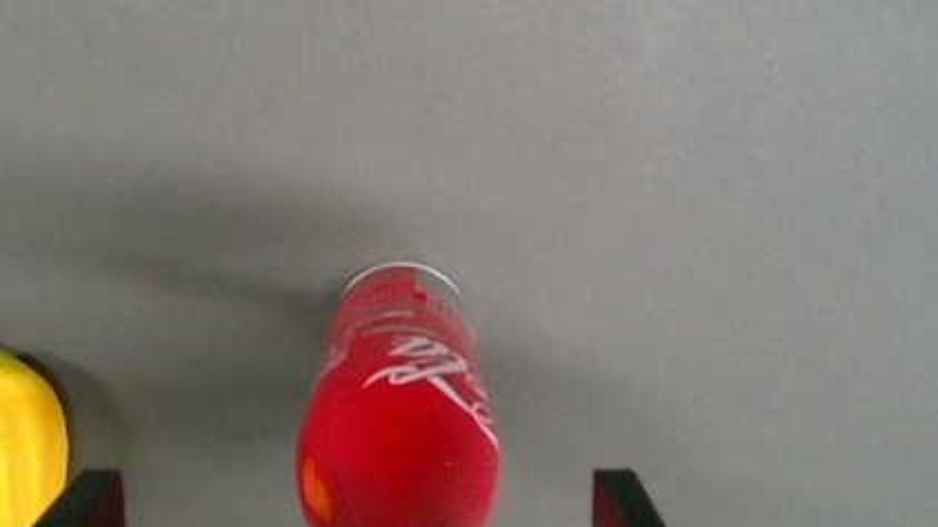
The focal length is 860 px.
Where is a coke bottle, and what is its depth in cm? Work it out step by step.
Position in the image: (398, 450)
Opposite edges: (301, 496), (492, 496)
Apparent size = 492 − 301 = 191 px
True size ≈ 4.1 cm
Distance from the camera = focal length × true size ÷ apparent size = 860 × 4.1 ÷ 191 = 18.5 cm
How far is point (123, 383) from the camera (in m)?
0.313
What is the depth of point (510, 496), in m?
0.322
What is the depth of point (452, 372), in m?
0.207
